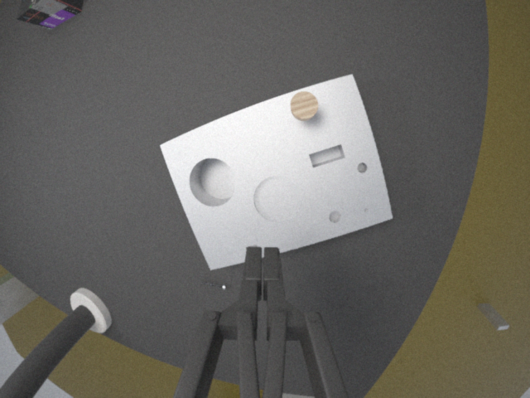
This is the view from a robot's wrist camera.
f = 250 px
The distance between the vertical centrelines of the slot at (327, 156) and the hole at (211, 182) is 11 centimeters.
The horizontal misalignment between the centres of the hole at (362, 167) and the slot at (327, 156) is 3 centimeters.
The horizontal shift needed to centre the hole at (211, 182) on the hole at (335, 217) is 12 centimeters.
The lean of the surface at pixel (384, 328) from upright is 90 degrees.
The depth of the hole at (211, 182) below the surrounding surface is 3 centimeters.
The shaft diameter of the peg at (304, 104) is 2 centimeters.
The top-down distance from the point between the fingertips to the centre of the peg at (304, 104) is 10 centimeters.
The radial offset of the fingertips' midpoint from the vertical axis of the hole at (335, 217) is 6 centimeters.
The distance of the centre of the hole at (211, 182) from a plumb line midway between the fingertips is 7 centimeters.
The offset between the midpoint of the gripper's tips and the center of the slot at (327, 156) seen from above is 7 centimeters.
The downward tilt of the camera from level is 75 degrees.
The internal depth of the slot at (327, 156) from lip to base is 2 centimeters.
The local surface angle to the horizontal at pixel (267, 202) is 0 degrees.
